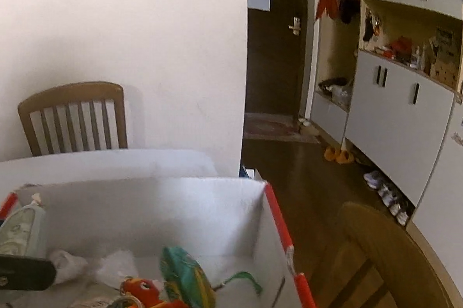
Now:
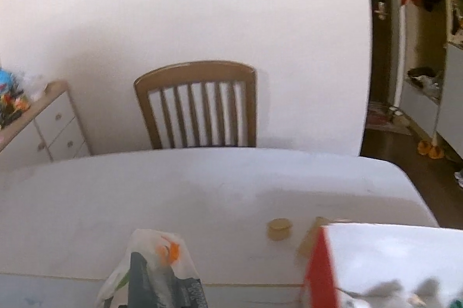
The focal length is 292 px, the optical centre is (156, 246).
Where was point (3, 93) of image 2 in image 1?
out of view
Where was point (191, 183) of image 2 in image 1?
[6, 185]
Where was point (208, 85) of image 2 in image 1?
[82, 104]
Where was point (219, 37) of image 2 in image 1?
[95, 59]
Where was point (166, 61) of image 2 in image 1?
[49, 85]
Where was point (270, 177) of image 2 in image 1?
[65, 174]
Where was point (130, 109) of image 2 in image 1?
[19, 130]
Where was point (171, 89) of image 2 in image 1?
[50, 110]
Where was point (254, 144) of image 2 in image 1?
hidden
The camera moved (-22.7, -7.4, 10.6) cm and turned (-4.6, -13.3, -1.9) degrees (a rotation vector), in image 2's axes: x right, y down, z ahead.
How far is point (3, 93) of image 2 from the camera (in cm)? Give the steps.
In image 1: out of view, so can't triangulate
Depth ≈ 95.0 cm
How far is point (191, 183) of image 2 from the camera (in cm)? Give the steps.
In image 1: (6, 185)
Lens distortion: too large to triangulate
Depth ≈ 46.1 cm
